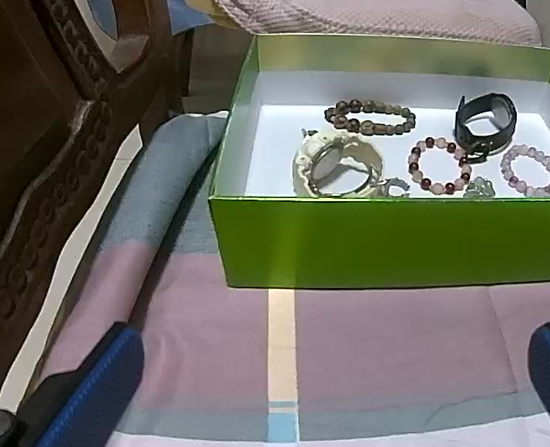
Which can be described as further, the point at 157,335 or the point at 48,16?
the point at 157,335

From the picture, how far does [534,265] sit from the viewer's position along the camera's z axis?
0.837 ft

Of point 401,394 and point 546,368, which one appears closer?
point 546,368

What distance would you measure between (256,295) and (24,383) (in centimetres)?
14.3

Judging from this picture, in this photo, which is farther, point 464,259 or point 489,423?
point 464,259

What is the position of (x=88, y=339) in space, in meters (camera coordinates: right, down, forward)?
(-0.094, 0.058, 0.219)

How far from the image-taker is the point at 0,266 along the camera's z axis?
0.177 m

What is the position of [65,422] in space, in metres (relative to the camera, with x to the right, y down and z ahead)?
(-0.038, 0.035, 0.073)

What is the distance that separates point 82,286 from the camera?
245 millimetres

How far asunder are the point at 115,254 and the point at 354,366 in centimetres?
14.5

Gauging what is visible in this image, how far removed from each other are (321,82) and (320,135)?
0.100 metres

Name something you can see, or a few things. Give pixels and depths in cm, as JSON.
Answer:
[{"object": "plaid cloth", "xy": [373, 388], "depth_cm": 23.3}]

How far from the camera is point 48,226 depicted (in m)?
0.212

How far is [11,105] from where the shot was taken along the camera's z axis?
0.623 ft

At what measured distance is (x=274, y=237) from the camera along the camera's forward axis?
24.9cm

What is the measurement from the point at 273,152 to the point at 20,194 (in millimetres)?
215

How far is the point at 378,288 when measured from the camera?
0.276 m

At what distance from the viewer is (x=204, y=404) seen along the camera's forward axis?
0.753ft
